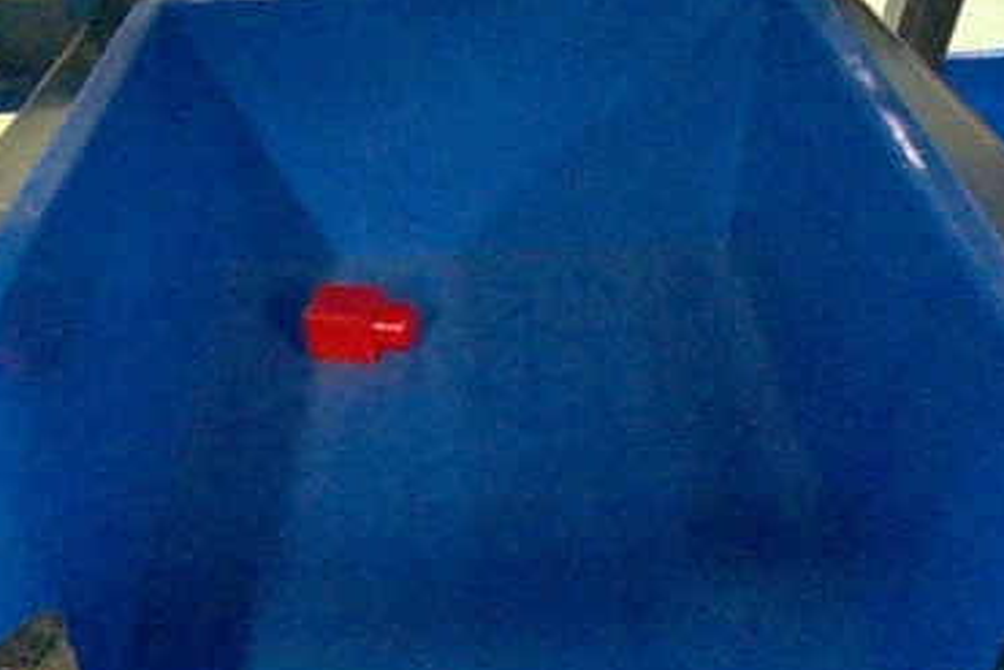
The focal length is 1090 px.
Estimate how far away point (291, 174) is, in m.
0.649
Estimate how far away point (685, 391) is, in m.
0.569
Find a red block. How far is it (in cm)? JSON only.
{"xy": [354, 324], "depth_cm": 59.6}
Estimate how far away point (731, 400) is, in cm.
56.0
